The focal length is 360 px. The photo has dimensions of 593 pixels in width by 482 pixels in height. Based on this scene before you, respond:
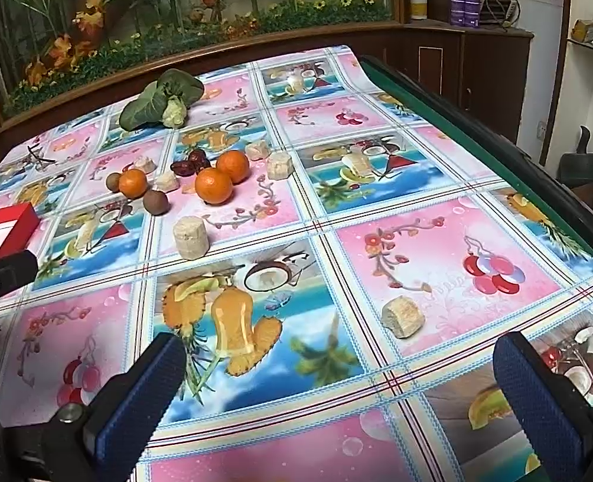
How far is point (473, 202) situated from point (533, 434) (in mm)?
236

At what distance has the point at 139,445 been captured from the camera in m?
0.073

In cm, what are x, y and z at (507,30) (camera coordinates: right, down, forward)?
(84.0, -87.2, 112.5)

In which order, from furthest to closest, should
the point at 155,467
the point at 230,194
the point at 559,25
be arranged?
the point at 559,25, the point at 230,194, the point at 155,467

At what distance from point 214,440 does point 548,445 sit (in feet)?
0.479

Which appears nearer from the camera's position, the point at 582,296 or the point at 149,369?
the point at 149,369

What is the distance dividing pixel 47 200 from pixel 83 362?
30.0cm

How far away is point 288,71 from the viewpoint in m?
0.569

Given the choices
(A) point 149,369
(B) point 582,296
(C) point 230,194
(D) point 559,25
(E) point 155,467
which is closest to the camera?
(A) point 149,369

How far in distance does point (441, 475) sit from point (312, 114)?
0.431 meters

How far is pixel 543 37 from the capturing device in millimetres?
1077

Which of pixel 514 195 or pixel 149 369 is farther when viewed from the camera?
pixel 514 195

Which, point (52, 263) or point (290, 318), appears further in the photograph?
point (52, 263)

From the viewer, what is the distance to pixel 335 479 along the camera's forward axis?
133mm

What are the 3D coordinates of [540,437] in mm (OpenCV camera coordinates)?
(57, 49, 64)

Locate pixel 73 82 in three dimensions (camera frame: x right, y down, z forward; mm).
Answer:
(-880, -591, 1116)

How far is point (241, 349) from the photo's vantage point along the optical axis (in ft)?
0.657

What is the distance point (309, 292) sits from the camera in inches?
8.98

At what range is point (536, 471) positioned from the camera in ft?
0.372

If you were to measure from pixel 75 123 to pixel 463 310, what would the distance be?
0.703m

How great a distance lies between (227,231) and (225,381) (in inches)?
5.27

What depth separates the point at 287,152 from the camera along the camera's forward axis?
37.7 cm

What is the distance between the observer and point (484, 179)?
295 millimetres
